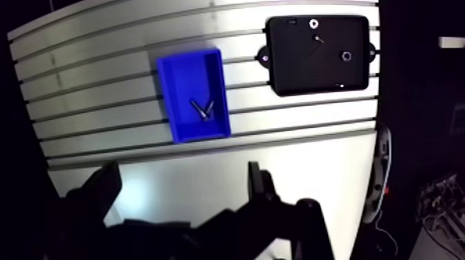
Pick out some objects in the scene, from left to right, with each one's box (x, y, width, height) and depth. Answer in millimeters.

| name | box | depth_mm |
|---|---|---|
| blue plastic bin | [157, 49, 74, 94] | 478 |
| black plastic tray | [266, 16, 104, 79] | 465 |
| small metal screw | [309, 19, 10, 10] | 439 |
| small metal screw | [341, 51, 11, 11] | 461 |

